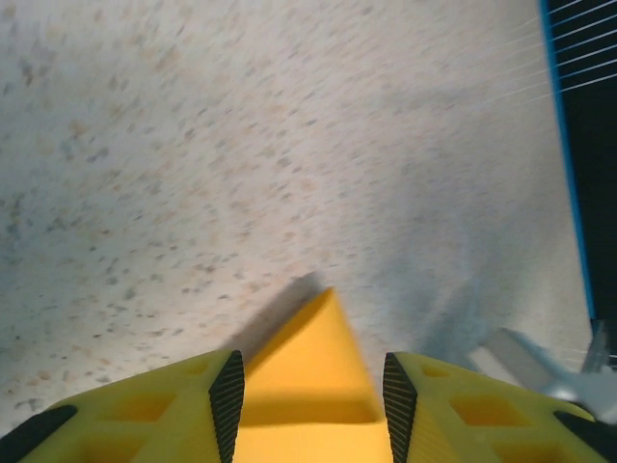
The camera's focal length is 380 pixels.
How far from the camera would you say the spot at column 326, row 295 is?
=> Estimated at 0.168 m.
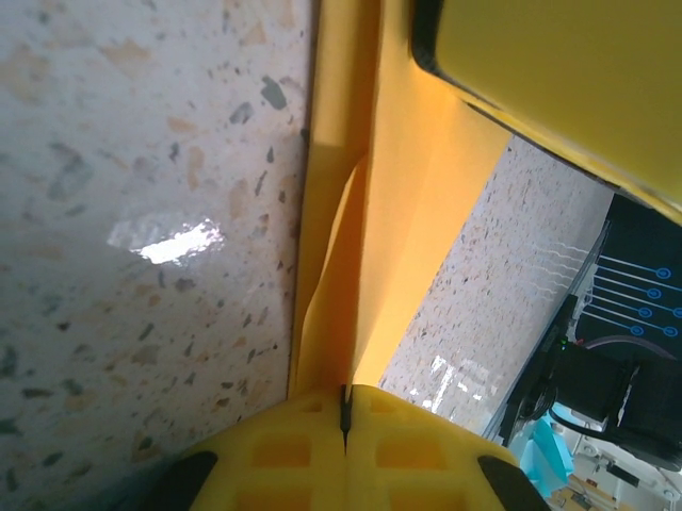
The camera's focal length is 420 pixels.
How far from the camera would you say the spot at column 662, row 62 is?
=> Estimated at 0.044 m.
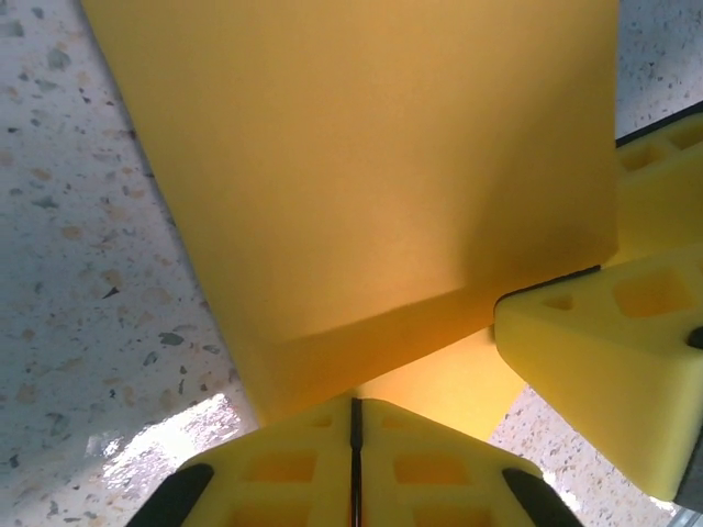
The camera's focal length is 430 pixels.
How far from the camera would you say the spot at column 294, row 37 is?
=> Estimated at 0.079 m.
